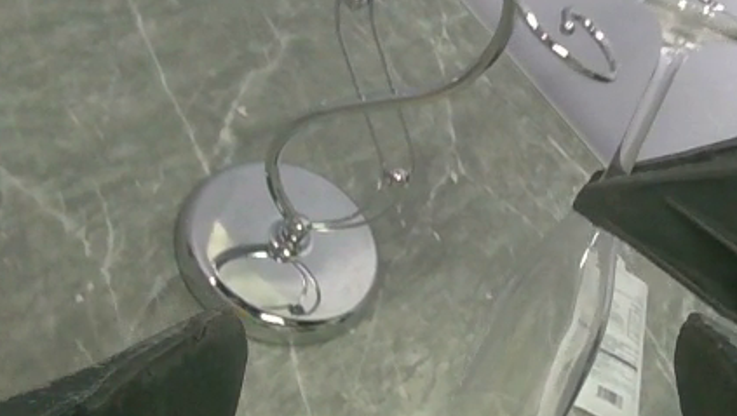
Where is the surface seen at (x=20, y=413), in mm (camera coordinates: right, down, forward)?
(-42, 25, 98)

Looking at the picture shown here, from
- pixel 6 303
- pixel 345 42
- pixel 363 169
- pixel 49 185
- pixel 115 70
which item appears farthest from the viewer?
pixel 345 42

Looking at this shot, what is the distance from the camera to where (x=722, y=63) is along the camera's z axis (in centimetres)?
72.3

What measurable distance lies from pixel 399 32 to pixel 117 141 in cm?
32.6

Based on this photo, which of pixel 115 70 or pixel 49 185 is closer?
pixel 49 185

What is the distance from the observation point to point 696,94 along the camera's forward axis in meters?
0.752

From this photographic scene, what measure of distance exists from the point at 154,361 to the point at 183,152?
0.485 m

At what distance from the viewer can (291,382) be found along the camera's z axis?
0.513 m

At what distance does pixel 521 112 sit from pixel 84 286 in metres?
0.472

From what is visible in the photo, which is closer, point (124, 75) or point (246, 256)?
point (246, 256)

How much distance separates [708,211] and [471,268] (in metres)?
0.372

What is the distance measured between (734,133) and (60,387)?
764 millimetres

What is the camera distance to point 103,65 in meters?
0.600

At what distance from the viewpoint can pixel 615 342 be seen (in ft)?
2.125

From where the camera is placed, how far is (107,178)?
1.789 ft

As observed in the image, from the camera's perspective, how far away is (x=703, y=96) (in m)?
0.748

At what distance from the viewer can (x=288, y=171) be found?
1.989ft

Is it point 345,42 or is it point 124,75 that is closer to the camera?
point 124,75

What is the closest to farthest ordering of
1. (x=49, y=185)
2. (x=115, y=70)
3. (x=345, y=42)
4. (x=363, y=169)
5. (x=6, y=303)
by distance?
(x=6, y=303), (x=49, y=185), (x=115, y=70), (x=363, y=169), (x=345, y=42)

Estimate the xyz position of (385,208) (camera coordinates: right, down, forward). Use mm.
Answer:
(17, 0, 635)

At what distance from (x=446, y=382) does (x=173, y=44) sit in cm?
34.8

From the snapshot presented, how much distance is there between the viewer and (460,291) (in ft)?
2.025

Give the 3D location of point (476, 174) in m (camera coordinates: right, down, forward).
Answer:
(0.103, -0.031, 0.703)
